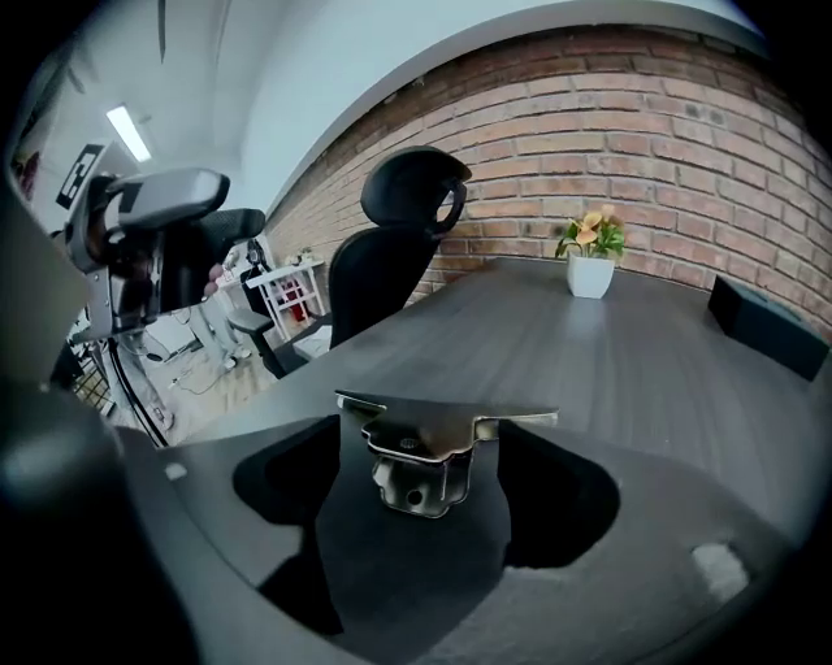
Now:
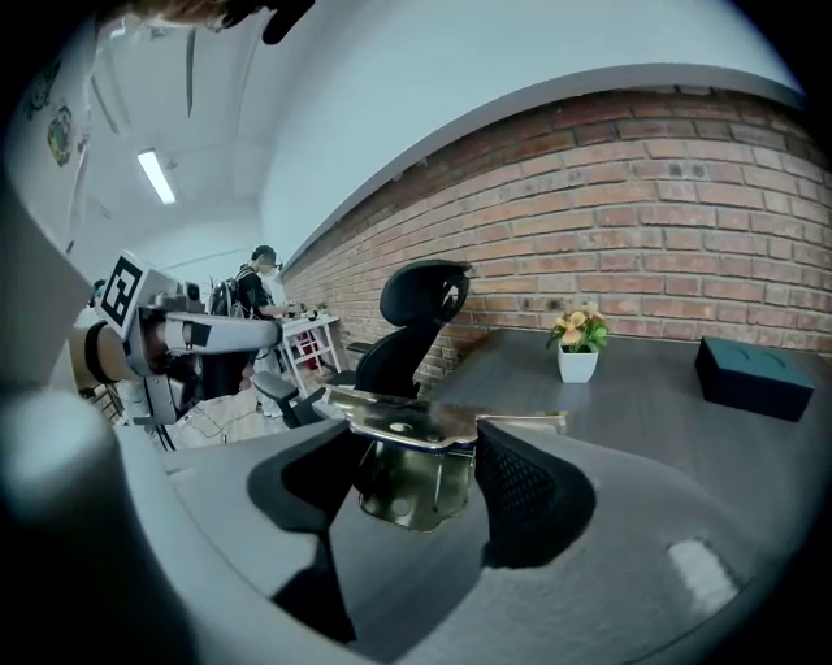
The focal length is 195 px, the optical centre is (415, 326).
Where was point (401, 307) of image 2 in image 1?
[385, 202]
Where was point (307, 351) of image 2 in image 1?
[291, 297]
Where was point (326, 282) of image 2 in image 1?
[311, 223]
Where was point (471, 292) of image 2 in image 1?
[467, 214]
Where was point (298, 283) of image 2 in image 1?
[282, 231]
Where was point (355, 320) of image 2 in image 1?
hidden
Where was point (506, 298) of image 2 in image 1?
[506, 222]
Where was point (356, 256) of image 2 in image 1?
[342, 189]
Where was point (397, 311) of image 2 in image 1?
[380, 206]
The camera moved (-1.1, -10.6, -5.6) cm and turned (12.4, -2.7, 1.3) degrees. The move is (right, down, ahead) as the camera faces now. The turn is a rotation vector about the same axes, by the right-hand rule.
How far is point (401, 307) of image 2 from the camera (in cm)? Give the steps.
Same point in image 1: (385, 202)
Lens distortion: too large to triangulate
Depth: about 42.6 cm
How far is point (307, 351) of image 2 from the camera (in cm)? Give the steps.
Same point in image 1: (291, 297)
Lens distortion: too large to triangulate
Depth: about 150.9 cm
